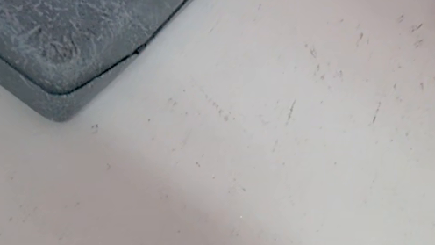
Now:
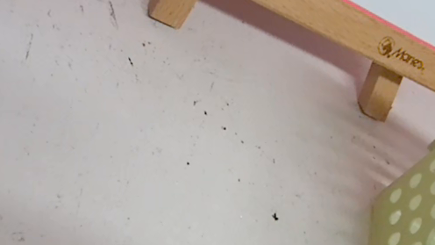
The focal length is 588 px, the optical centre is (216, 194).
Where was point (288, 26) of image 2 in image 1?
out of view
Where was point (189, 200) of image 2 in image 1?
out of view
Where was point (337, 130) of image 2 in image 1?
out of view
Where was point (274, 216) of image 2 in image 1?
out of view
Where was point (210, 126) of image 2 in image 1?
out of view
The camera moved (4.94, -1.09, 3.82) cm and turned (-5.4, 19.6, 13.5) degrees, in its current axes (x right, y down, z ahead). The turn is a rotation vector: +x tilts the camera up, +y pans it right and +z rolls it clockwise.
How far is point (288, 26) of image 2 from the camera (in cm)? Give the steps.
In image 1: out of view, so can't triangulate
Depth ≈ 39.6 cm
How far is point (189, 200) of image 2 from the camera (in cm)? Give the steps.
In image 1: out of view, so can't triangulate
Depth ≈ 28.1 cm
